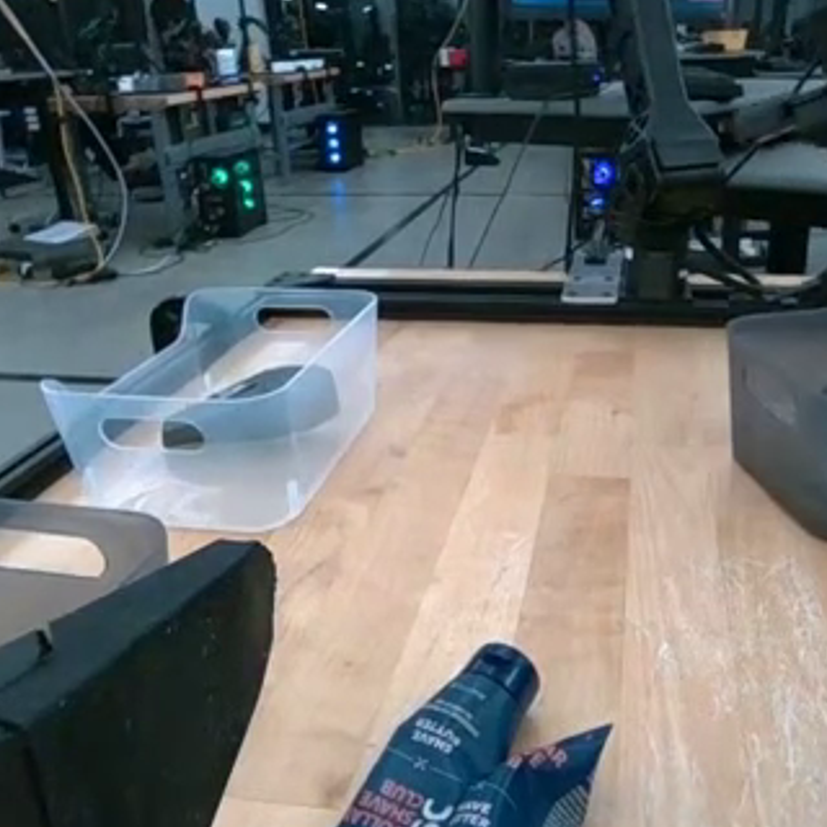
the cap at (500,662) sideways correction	Left: 0.01 m
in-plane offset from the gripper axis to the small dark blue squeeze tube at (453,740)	Left: 0.03 m; down: 0.15 m
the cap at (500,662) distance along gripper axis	0.17 m
